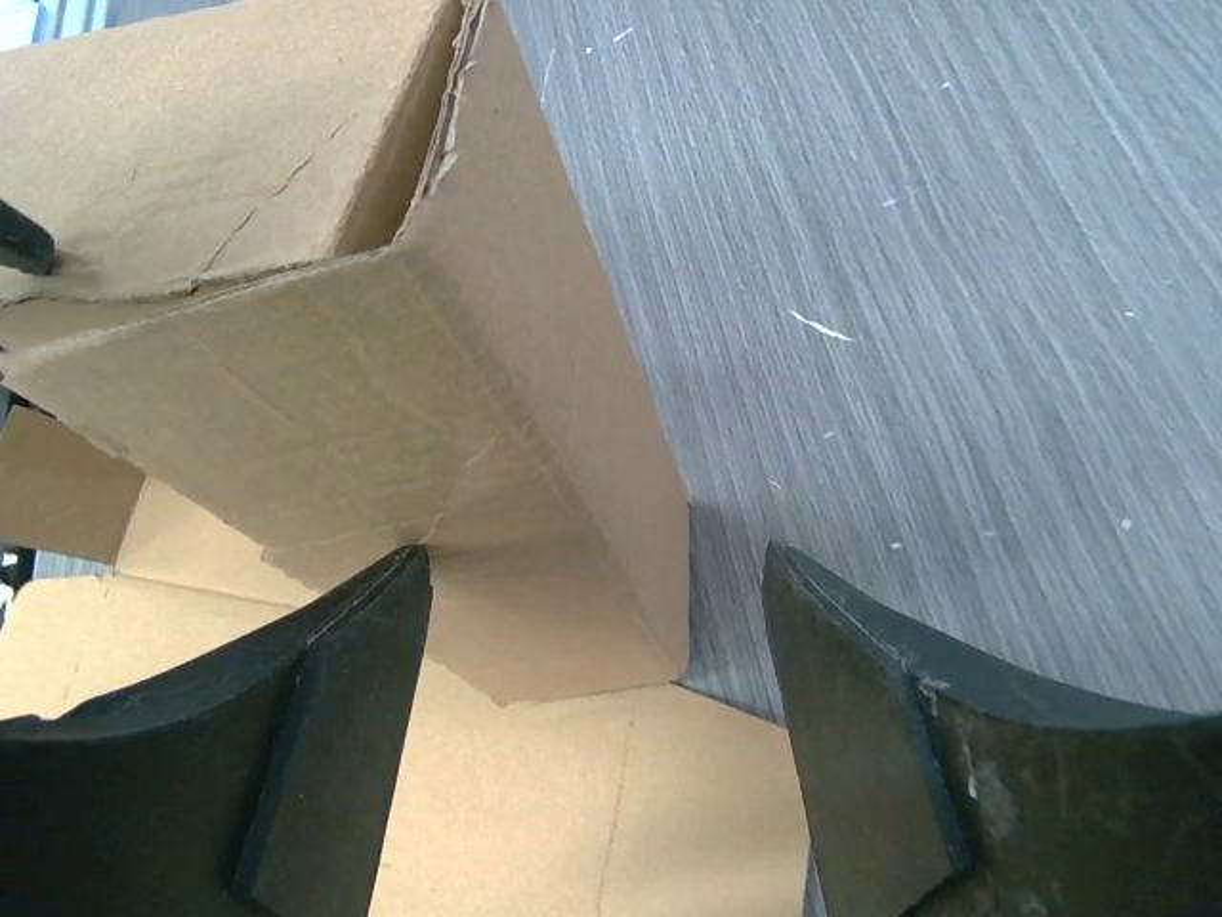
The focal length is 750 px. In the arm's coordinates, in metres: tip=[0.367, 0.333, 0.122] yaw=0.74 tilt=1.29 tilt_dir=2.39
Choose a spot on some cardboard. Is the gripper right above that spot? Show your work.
Cardboard: at (363, 381)
Where the gripper would land: (589, 557)
Gap right in the picture ≈ -0.015 m
Gap up in the picture ≈ 0.009 m
Picture right, in the arm's axes = (cos(yaw), sin(yaw)) = (cos(0.74), sin(0.74)) = (0.738, 0.674)
Picture up, in the arm's axes = (-sin(yaw), cos(yaw)) = (-0.674, 0.738)
Move = gap right × picture right + gap up × picture up = -0.015 × (0.738, 0.674) + 0.009 × (-0.674, 0.738) = (-0.017, -0.003) m
Target = tip + move = (0.367, 0.333) + (-0.017, -0.003) = (0.350, 0.330) m
Distance to move = √((-0.017)² + (-0.003)²) = 0.017 m
Lined up (within 0.02 m)? 0.017 < 0.02, so yes
